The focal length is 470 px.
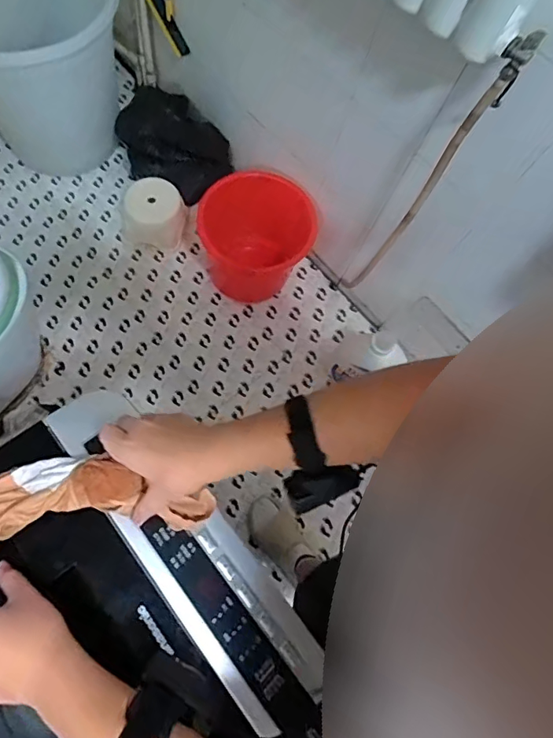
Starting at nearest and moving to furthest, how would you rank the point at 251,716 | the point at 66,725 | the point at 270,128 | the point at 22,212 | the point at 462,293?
the point at 66,725
the point at 251,716
the point at 462,293
the point at 270,128
the point at 22,212

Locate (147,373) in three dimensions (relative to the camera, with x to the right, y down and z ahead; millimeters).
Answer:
(-406, 4, 1441)

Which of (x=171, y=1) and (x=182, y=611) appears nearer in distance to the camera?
(x=182, y=611)

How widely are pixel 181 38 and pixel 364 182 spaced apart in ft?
2.604

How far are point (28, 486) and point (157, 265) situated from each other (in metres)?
1.157

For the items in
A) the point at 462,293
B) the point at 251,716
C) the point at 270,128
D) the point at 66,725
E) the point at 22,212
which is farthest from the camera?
the point at 22,212

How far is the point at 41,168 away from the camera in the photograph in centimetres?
154.8

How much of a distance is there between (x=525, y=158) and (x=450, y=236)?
266mm

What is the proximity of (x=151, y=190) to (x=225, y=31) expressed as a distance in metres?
0.515

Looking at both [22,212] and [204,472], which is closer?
[204,472]

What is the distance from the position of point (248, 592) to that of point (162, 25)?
1.614 meters

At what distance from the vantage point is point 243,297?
157.3 cm

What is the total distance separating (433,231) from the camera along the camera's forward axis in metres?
1.103

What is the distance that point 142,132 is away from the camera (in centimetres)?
138.4

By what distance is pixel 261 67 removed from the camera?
3.914 ft

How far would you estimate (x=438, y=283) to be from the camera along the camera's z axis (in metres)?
1.243

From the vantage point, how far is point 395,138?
103.5 centimetres

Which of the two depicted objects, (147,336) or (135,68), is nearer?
(147,336)

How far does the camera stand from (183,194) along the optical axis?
1594 millimetres

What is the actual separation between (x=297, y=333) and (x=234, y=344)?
209 mm

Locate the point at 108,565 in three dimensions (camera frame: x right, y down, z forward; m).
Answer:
(-0.188, 0.210, 0.526)

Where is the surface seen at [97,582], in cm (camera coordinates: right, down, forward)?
(-19.5, 22.5, 51.8)

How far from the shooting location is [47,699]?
382mm
